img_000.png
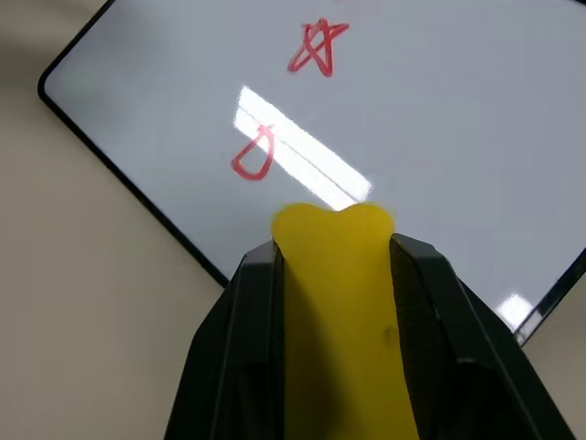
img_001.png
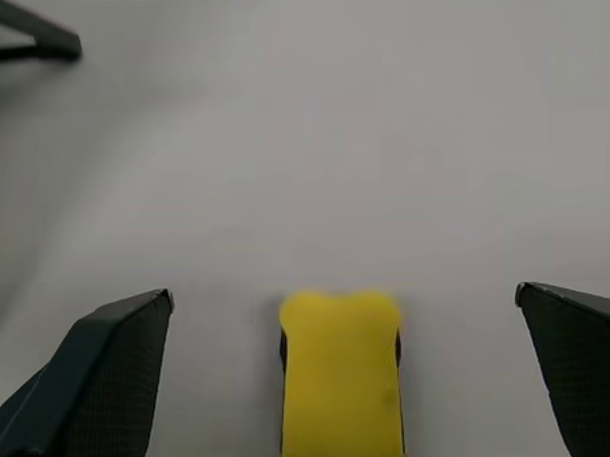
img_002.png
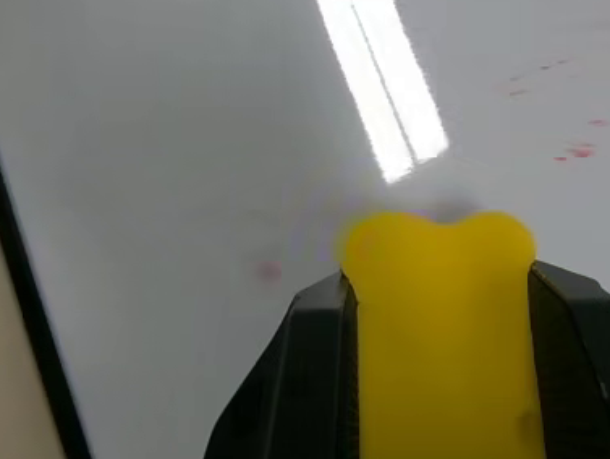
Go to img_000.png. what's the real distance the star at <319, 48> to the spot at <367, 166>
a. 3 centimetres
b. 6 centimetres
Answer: b.
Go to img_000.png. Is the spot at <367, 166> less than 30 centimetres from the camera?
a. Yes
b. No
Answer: a.
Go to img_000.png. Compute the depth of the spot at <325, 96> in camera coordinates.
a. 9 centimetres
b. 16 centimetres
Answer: b.
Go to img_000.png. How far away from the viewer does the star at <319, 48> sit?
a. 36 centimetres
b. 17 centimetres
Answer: b.
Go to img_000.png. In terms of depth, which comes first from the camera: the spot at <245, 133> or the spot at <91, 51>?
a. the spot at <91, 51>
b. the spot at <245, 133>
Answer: b.
